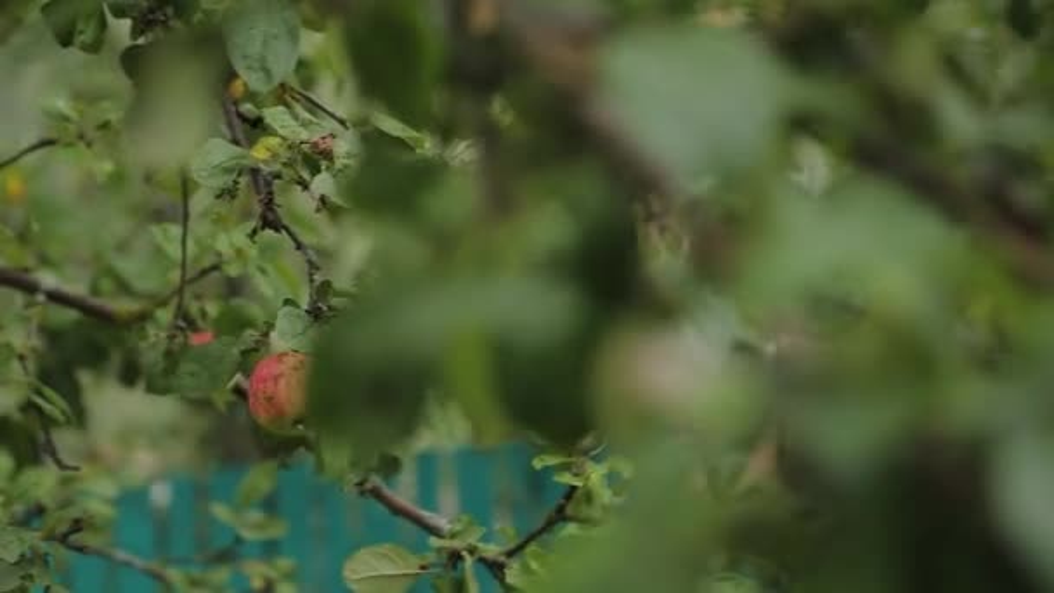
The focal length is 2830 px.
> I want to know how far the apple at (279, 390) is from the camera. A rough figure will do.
2.3 metres
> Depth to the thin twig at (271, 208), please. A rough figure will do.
2.3 metres
